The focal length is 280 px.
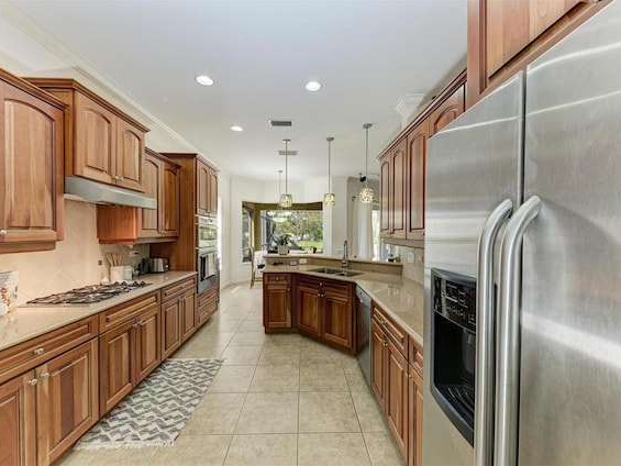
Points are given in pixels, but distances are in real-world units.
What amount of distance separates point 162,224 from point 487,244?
3665mm

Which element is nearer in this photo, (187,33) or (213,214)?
(187,33)

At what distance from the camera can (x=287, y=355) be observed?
11.1 feet

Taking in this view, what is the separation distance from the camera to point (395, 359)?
1.90 metres

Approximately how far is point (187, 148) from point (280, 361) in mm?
3849

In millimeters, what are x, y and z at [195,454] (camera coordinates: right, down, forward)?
(-776, 1489, 1909)

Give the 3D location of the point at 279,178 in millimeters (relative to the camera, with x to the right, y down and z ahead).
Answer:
(-852, -1507, 7855)

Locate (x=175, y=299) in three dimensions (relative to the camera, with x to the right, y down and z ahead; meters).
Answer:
(-1.56, 0.77, 3.28)

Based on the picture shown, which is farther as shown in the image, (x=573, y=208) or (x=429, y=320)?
(x=429, y=320)

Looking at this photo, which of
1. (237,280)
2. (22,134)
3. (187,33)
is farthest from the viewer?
(237,280)

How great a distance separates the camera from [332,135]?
4.51 meters

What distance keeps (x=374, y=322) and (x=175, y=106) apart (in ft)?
10.8

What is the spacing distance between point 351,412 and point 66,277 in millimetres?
2742

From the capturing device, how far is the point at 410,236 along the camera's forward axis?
2.31m

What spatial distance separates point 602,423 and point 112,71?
3.70 m

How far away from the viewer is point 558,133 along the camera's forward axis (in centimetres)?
48

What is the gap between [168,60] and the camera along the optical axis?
2.50 m

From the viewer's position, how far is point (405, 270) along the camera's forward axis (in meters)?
3.27

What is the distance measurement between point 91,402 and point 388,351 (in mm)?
2135

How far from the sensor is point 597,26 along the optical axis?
0.41 metres

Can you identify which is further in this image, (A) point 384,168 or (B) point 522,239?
(A) point 384,168

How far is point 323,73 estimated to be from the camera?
271 centimetres

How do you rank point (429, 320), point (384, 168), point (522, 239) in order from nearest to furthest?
point (522, 239)
point (429, 320)
point (384, 168)
